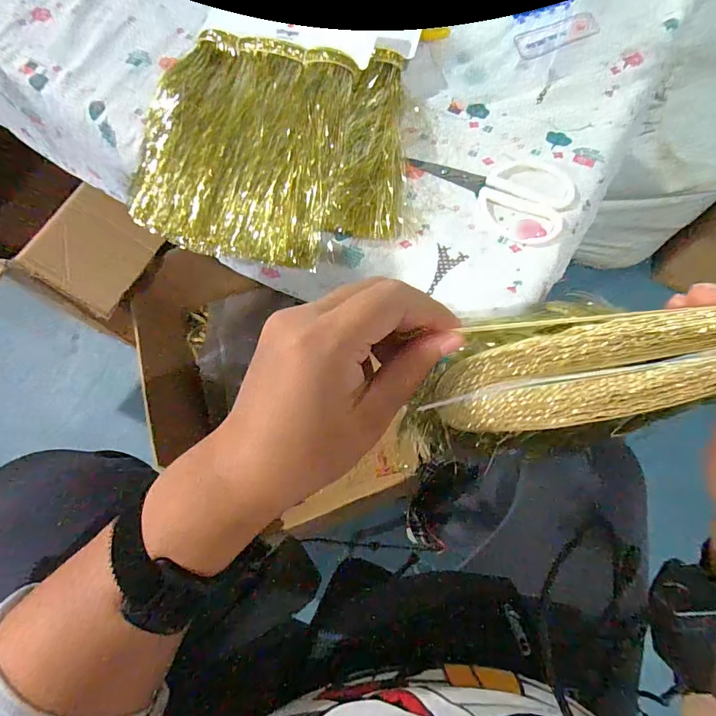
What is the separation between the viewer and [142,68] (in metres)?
0.42

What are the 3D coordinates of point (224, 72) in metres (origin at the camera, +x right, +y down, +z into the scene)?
(-0.116, -0.247, 0.370)

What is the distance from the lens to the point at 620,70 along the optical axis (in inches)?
15.56

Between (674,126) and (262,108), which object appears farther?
(674,126)

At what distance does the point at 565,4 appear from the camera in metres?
0.41

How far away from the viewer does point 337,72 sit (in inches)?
13.92

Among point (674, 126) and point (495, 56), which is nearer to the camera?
point (495, 56)

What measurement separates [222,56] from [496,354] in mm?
364

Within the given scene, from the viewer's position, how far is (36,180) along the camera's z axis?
872 mm

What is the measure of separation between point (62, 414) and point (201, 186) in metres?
1.01

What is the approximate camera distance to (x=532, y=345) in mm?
199

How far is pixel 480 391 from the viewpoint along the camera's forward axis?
0.658 ft

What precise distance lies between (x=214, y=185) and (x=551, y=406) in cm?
30.4

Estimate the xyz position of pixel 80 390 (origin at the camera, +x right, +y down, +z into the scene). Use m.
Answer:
(-0.732, 0.086, 1.129)

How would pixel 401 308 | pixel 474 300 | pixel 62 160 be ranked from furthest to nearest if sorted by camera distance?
pixel 62 160, pixel 474 300, pixel 401 308

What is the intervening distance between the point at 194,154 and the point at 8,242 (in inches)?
30.45

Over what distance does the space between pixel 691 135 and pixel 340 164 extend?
92.4 centimetres

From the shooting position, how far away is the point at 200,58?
1.236ft

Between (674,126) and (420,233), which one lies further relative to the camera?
(674,126)

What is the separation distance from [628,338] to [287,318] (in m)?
0.15

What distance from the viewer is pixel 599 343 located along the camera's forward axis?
0.19m

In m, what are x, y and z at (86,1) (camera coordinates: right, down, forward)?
(-0.288, -0.379, 0.454)

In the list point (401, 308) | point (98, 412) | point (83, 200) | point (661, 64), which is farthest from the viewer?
point (98, 412)
